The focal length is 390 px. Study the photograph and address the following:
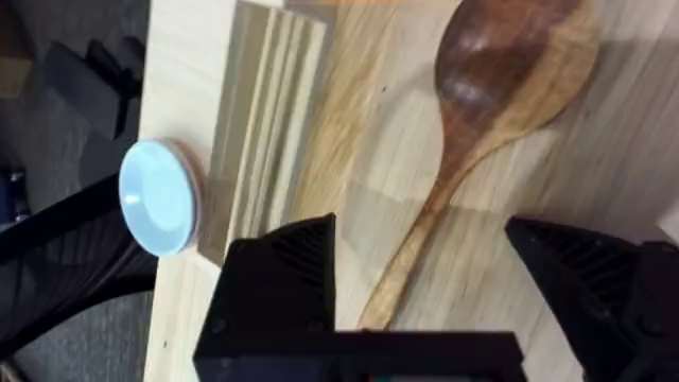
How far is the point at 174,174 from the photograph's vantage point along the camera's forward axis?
0.807 feet

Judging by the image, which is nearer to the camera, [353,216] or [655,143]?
[655,143]

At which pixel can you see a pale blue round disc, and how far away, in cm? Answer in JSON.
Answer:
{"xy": [157, 197], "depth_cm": 26.5}

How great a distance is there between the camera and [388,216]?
0.24 metres

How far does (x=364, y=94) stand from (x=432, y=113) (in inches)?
1.79

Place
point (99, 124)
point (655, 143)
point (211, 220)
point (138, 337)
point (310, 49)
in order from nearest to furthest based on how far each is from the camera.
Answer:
point (655, 143)
point (310, 49)
point (211, 220)
point (99, 124)
point (138, 337)

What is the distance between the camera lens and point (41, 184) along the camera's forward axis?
254.5cm

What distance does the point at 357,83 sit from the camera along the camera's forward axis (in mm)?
242

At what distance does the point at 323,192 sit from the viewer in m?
0.27

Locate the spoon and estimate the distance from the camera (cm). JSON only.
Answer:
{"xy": [499, 64], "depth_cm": 18.7}

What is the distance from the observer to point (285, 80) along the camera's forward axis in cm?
24.0

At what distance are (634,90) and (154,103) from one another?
278mm

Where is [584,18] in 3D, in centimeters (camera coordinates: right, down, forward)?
(10.6, -7.5, 16.5)

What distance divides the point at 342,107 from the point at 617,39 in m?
0.14

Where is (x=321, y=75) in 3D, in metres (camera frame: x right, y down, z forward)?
(-0.009, -0.078, 0.253)

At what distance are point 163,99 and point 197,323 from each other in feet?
0.71

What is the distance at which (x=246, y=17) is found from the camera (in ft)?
0.72

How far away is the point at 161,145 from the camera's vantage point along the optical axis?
246 mm

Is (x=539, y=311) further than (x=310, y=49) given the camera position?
No
